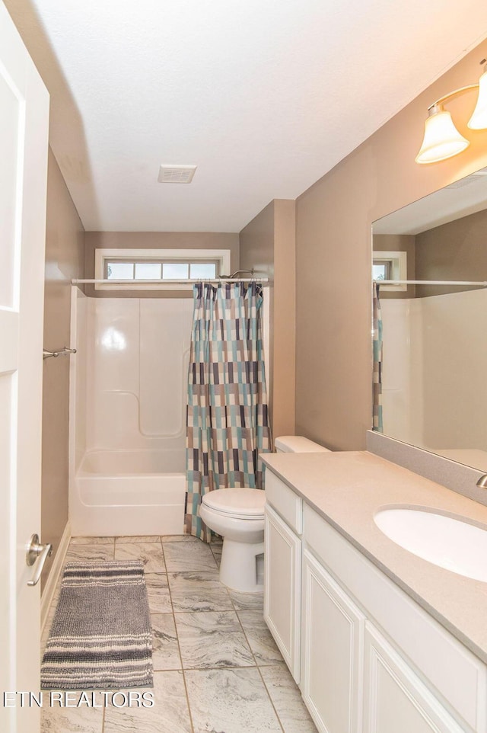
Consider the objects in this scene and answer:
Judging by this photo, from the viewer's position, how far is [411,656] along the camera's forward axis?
1.09m

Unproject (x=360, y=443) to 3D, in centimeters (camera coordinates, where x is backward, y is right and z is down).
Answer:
(-253, 58, 38)

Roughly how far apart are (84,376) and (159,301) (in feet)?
3.01

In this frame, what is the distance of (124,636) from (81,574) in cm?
75

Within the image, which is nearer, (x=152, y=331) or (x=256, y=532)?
(x=256, y=532)

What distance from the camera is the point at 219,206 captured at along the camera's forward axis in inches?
144

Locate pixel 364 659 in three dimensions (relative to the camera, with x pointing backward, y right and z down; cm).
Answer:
(-131, 31, 75)

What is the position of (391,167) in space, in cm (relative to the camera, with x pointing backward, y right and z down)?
(-224, 65, -88)

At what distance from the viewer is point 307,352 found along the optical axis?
3227 millimetres

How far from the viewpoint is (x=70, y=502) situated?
351 centimetres

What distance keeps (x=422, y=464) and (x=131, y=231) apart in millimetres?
3315

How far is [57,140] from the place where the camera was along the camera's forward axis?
2.48 metres

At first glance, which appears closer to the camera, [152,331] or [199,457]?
[199,457]

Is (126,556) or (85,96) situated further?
(126,556)

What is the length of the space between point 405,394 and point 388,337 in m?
0.27

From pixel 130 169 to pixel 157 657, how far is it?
248 cm

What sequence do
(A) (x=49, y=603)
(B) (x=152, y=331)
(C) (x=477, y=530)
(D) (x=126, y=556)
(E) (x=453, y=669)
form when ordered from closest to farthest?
(E) (x=453, y=669)
(C) (x=477, y=530)
(A) (x=49, y=603)
(D) (x=126, y=556)
(B) (x=152, y=331)

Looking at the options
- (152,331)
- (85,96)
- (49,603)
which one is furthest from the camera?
(152,331)

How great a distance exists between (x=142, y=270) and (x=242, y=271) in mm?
1195

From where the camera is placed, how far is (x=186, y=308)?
4.49 metres

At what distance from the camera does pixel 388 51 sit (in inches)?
69.2

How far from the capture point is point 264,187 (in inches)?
127

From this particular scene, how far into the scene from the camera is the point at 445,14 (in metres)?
1.55
